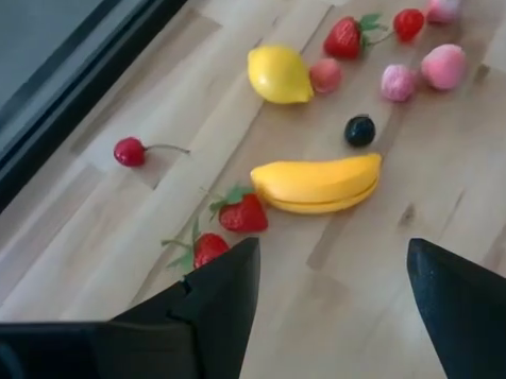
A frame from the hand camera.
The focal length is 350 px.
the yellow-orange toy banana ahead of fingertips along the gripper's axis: 12.6 cm
